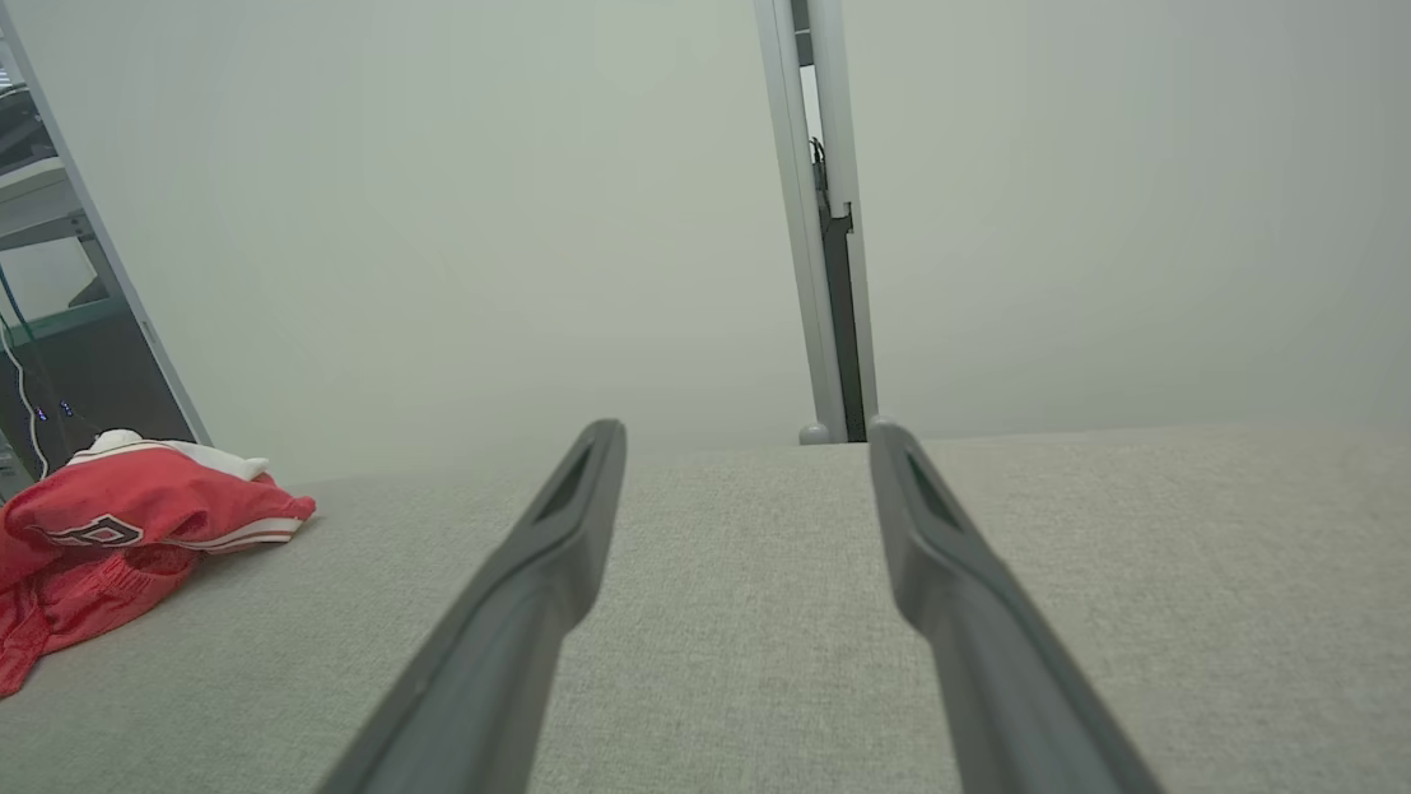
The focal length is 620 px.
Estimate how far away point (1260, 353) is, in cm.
64.0
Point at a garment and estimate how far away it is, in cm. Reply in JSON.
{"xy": [97, 530], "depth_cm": 38.1}
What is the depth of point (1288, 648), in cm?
23.1
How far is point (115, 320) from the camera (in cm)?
166.1
